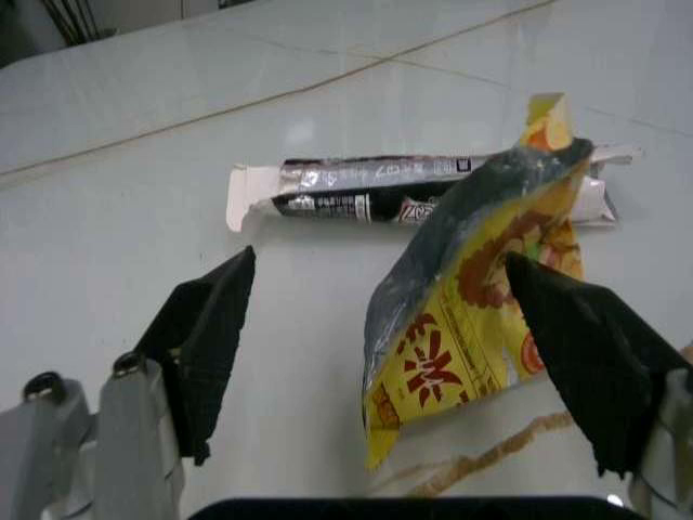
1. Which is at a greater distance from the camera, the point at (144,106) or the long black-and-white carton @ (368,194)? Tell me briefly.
the point at (144,106)
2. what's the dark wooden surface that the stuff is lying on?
it isn't dark wood, it's a shiny white surface with some brownish lines.
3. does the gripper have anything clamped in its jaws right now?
no, the jaws look open
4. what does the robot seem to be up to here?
probably reaching to pick up the yellow packet
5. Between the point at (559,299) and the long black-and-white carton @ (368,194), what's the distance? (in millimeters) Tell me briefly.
Looks like 111 mm.
